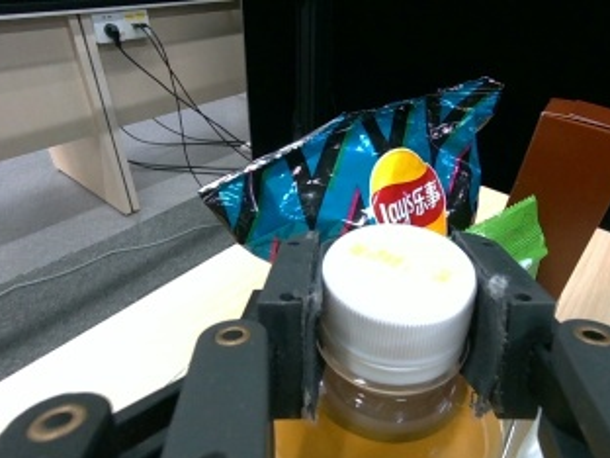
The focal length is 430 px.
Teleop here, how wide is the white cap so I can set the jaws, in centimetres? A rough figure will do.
3
